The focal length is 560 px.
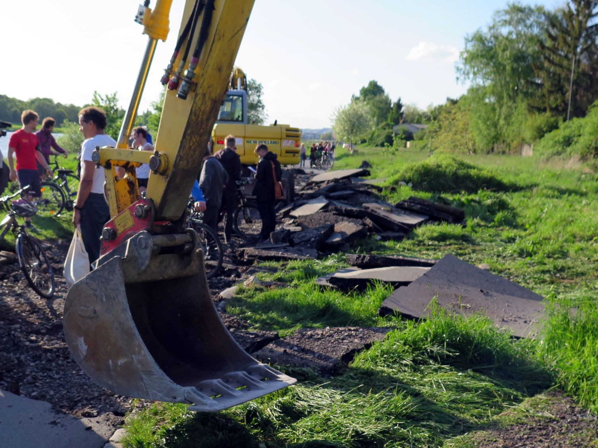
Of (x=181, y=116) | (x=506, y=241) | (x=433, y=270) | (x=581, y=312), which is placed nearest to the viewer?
(x=181, y=116)

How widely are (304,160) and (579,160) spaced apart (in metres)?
25.2

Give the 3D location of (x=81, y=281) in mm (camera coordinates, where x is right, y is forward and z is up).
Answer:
(-1378, 3566, -365)

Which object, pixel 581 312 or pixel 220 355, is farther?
pixel 581 312

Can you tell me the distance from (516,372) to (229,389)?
250 cm

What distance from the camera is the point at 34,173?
418 inches

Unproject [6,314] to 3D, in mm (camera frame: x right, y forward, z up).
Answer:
(-3224, 6202, -1003)

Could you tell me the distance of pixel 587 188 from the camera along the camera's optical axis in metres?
18.3

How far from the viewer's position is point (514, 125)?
154ft

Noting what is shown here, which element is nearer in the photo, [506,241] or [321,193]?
[506,241]

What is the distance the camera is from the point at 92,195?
6189 millimetres

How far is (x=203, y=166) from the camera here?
409 inches

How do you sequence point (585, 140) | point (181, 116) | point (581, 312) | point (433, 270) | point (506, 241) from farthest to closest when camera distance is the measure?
point (585, 140)
point (506, 241)
point (433, 270)
point (581, 312)
point (181, 116)

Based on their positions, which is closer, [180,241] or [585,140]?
[180,241]

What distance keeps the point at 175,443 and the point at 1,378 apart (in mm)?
2013

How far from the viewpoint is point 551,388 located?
14.1ft

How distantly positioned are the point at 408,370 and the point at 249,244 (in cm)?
717

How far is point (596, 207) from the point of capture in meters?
14.2

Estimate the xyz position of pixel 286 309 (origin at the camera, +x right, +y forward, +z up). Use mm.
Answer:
(-148, 6599, -1009)

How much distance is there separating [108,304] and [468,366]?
9.76ft

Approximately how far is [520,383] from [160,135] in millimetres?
3349

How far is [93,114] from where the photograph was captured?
244 inches

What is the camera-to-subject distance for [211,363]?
4.06m
